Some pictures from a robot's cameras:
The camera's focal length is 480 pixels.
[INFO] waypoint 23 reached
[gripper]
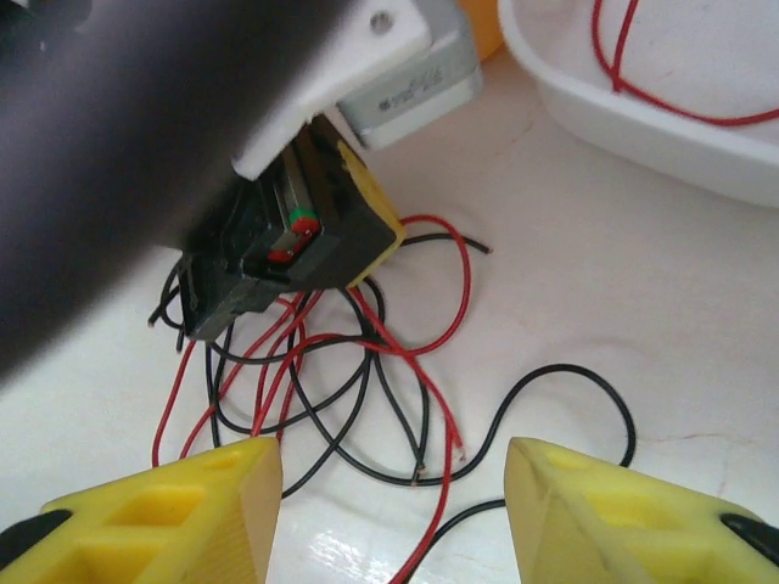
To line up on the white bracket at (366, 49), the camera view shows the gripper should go up.
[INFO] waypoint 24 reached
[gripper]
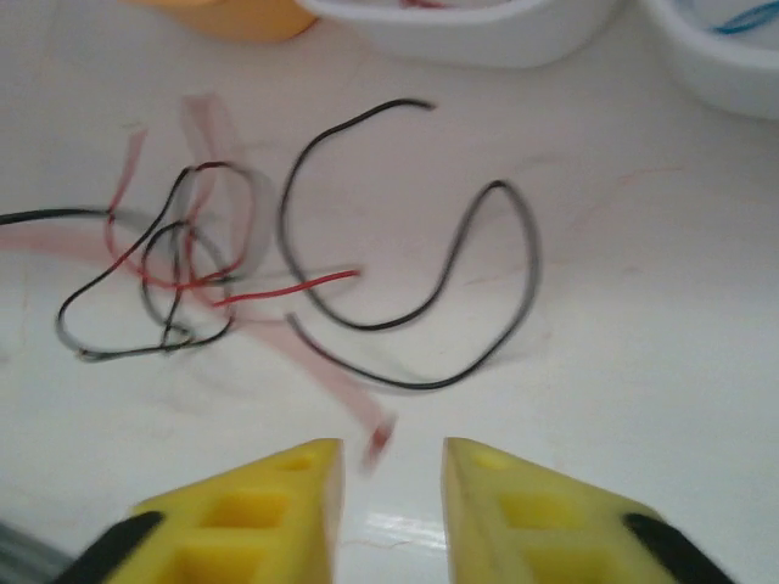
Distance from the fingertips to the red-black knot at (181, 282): 285 millimetres.
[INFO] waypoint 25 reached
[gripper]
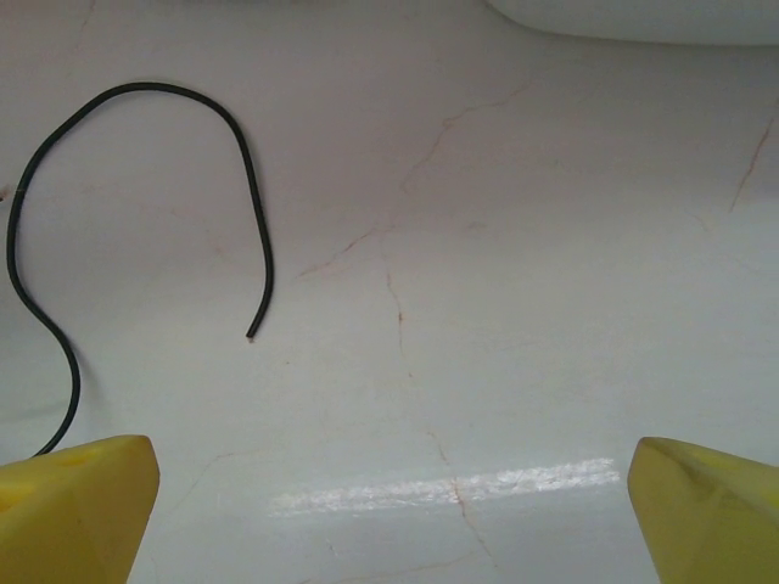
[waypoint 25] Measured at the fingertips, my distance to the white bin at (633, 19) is 140 millimetres.
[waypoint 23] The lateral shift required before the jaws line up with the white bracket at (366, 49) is 7 millimetres left.
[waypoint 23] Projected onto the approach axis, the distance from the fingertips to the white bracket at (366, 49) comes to 67 millimetres.
